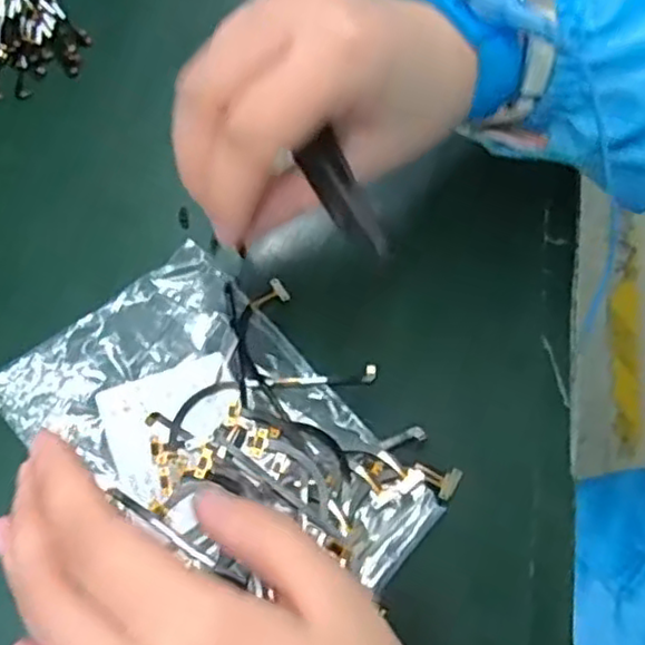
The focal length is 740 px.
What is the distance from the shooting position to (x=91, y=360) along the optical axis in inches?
11.22

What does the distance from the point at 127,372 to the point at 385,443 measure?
10.2cm

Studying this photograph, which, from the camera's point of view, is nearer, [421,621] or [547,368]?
[421,621]

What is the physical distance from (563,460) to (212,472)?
0.434 feet

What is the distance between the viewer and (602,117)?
27.1cm

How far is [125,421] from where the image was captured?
0.28 m

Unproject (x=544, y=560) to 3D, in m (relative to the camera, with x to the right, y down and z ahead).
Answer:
(0.080, 0.086, 0.270)

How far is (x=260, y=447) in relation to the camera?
0.27 meters

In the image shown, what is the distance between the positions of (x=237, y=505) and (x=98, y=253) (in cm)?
14.5

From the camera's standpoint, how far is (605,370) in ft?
3.70

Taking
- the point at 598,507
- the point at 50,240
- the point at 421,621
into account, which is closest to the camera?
the point at 421,621

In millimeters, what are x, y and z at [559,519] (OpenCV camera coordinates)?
(88, 73, 276)

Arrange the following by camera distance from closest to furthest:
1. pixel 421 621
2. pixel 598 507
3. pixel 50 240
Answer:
pixel 421 621, pixel 50 240, pixel 598 507

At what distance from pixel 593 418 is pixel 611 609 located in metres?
0.78

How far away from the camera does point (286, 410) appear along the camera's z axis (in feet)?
0.93

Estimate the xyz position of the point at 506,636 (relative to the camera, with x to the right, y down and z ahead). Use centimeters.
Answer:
(6.3, 10.8, 25.8)

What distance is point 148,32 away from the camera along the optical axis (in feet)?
1.19

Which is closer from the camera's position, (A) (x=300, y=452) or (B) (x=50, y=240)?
(A) (x=300, y=452)

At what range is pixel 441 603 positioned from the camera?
0.26 metres

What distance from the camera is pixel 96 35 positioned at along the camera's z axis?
1.175 feet

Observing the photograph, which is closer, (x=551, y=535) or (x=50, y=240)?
(x=551, y=535)

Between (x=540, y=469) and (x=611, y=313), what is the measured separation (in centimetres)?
92.5

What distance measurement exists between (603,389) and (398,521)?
943mm
